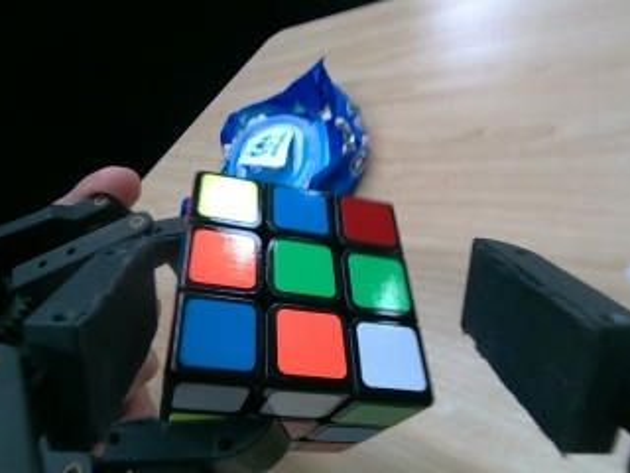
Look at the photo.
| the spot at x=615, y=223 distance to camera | 21 centimeters |
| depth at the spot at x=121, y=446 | 9 centimeters |
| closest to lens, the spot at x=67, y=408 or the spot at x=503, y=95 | The spot at x=67, y=408 |
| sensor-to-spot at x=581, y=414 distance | 7 centimeters |
